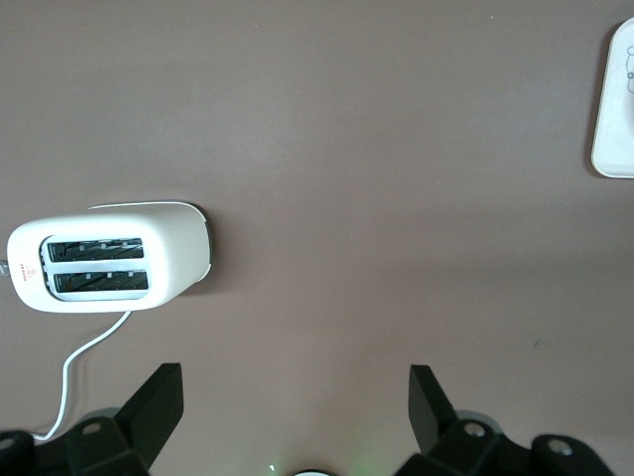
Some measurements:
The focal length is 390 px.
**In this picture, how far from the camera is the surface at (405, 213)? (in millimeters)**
612

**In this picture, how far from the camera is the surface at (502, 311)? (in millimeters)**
626

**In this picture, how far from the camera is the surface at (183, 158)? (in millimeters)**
621

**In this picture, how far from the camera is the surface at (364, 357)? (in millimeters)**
657

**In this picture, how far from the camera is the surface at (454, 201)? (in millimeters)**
603

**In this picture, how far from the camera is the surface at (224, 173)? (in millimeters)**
621

